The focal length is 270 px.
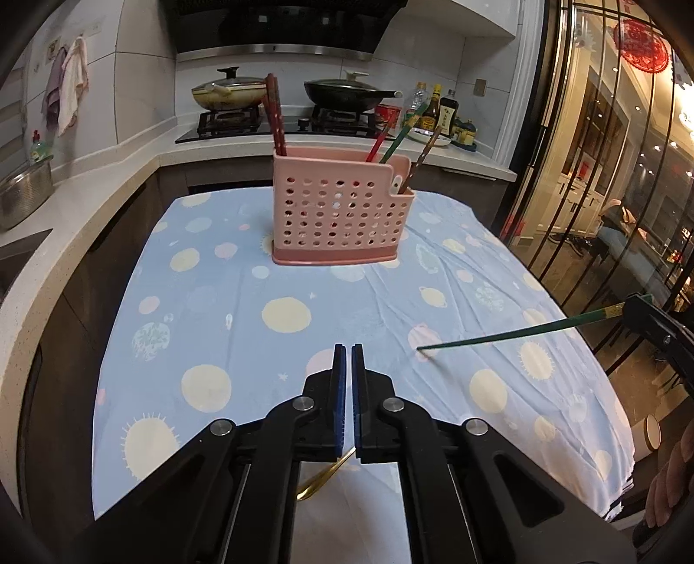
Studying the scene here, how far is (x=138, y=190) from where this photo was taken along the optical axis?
466 millimetres

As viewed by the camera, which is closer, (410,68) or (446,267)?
(446,267)

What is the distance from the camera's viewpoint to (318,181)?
28.5 centimetres

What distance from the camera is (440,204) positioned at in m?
0.592

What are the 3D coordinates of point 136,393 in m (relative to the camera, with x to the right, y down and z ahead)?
(-0.203, 0.107, 0.180)

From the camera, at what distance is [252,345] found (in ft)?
0.826

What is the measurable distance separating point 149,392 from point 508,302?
1.579 feet

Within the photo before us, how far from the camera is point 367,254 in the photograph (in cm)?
37.7

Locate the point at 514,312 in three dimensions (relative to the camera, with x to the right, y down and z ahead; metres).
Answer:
(0.254, 0.046, 0.349)

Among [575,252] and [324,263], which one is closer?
[324,263]

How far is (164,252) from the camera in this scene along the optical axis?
1.093 feet

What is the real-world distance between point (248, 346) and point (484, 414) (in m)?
0.252

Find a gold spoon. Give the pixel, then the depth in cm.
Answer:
[319,480], 16.7 cm

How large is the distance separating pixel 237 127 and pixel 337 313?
81.7 centimetres

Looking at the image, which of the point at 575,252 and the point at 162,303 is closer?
the point at 162,303

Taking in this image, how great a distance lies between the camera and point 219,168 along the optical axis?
0.653 meters

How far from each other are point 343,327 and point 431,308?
4.77 inches

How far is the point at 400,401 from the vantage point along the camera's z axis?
0.253ft
